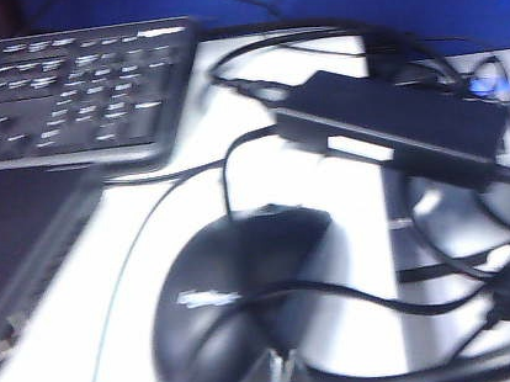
**Looking down the gripper's axis, how far ahead of the tips is the power adapter seen at (x=394, y=128)? Roughly is fine.**
The remaining forward travel before the fingers are even with the power adapter seen at (x=394, y=128) is 20cm.

**State whether the power adapter seen at (x=394, y=128) appears left or right of the gripper.**
Measured against the claw, the power adapter seen at (x=394, y=128) lies right.

